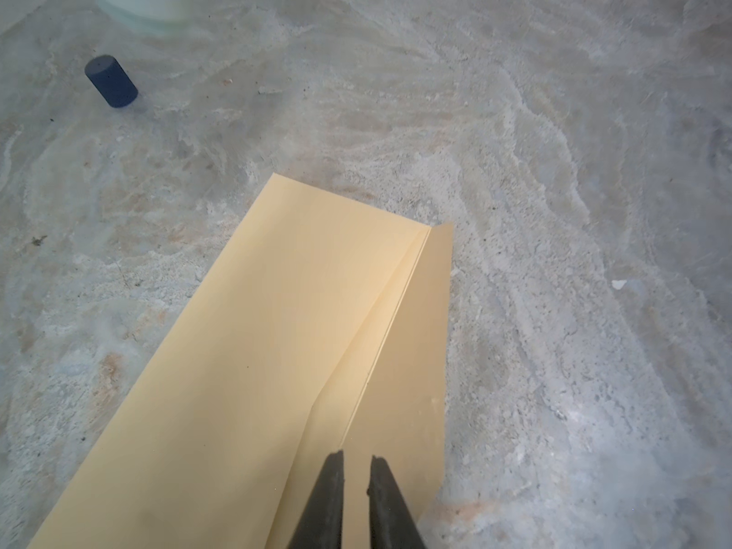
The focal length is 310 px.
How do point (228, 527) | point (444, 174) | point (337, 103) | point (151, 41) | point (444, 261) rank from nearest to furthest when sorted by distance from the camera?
1. point (228, 527)
2. point (444, 261)
3. point (444, 174)
4. point (337, 103)
5. point (151, 41)

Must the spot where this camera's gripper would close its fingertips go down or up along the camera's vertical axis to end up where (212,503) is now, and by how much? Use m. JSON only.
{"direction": "down", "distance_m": 0.038}

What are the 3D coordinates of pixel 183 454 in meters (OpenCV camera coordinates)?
(-0.086, 0.080, 0.137)

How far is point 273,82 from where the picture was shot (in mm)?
254

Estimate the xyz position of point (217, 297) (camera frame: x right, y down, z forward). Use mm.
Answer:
(-86, 13, 172)

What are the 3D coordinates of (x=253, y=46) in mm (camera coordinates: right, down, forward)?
(-101, -188, 278)

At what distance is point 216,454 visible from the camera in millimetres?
137

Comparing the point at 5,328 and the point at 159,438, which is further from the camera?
the point at 5,328

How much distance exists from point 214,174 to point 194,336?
0.365 ft

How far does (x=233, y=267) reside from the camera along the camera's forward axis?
0.180 m

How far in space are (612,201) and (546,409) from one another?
0.393ft

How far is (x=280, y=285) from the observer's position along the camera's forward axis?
17.2 cm

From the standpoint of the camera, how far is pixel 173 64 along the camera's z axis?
277 mm

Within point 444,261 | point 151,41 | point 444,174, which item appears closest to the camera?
point 444,261

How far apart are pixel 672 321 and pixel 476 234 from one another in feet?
0.318

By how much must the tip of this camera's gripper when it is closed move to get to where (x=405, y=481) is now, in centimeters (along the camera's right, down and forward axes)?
(2.1, 2.6, 3.6)

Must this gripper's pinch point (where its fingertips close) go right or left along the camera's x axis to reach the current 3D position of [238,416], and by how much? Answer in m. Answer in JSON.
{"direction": "left", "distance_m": 0.058}

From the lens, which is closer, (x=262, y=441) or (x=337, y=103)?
(x=262, y=441)

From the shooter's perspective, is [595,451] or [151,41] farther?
[151,41]

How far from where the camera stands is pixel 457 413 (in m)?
0.138

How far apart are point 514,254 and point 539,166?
6.3cm

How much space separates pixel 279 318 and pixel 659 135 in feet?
0.822

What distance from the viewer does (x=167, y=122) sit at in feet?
0.798

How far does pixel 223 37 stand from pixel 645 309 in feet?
1.215

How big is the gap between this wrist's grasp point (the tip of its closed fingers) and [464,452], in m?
0.064

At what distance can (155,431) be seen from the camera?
14.3 centimetres

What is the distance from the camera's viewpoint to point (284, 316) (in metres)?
0.164
